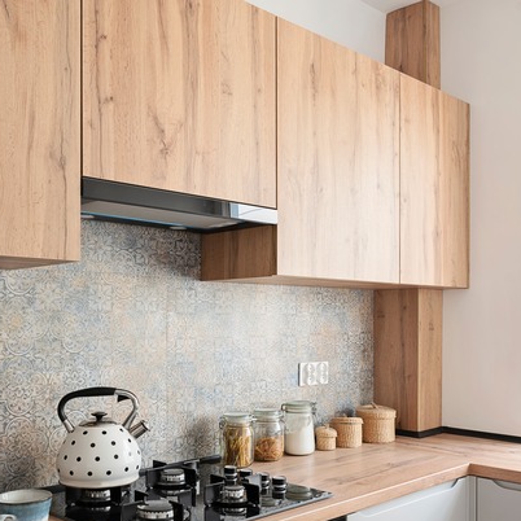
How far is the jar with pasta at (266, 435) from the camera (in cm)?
237.7
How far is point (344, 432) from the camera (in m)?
2.670
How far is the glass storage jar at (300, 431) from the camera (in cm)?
249.6
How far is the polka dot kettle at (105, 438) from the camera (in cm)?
178.8
